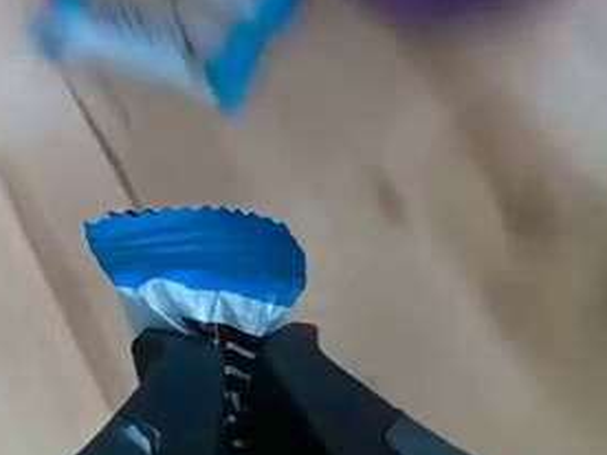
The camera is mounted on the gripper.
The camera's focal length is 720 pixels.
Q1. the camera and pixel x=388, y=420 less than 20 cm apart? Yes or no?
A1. yes

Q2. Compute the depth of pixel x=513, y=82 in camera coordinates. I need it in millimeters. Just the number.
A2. 280

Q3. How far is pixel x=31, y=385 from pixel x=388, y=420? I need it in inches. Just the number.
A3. 8

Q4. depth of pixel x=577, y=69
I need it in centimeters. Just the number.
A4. 28

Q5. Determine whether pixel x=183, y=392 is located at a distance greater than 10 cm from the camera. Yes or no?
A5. no

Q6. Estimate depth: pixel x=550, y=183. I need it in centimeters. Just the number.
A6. 27

